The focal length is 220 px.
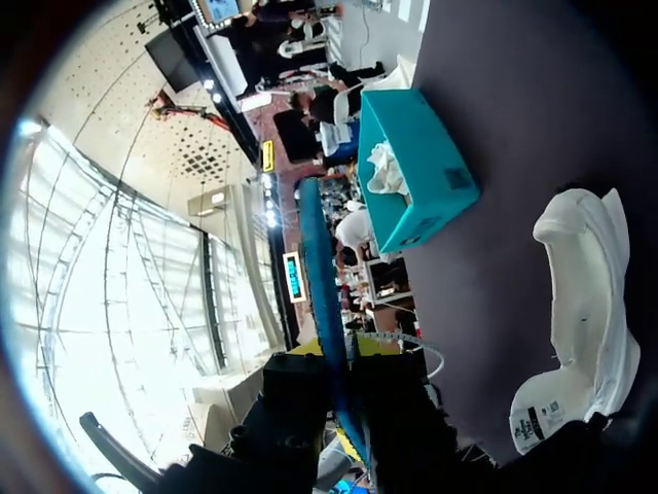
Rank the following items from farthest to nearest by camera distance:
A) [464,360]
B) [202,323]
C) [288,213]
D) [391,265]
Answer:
1. [288,213]
2. [202,323]
3. [391,265]
4. [464,360]

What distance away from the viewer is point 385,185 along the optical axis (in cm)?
59.5

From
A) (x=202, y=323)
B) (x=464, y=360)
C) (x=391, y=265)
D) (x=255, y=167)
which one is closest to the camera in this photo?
(x=464, y=360)

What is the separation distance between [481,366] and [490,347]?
7.8 cm

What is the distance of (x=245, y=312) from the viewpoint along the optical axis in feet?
20.712

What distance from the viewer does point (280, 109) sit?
5175 mm

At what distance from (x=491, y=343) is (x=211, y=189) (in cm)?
777.9

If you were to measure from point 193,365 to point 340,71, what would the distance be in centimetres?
696.8

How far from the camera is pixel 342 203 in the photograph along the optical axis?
16.997 feet

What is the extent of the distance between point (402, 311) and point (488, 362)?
2.225m

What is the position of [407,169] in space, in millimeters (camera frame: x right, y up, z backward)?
(104, 137, -325)

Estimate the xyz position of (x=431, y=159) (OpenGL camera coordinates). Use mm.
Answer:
(152, 164, -331)

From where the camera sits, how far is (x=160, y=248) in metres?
4.656

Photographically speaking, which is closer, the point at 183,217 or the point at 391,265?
the point at 391,265

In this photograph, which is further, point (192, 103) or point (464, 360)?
point (192, 103)

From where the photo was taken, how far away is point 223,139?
517.4 cm

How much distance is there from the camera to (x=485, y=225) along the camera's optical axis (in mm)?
331

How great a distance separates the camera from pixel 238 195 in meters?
6.198

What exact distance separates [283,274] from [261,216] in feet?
7.298

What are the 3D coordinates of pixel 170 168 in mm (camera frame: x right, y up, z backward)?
(-5572, 2723, -4859)

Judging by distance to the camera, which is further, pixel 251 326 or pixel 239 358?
pixel 251 326

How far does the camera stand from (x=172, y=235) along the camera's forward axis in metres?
5.114

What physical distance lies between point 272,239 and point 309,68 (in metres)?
5.725
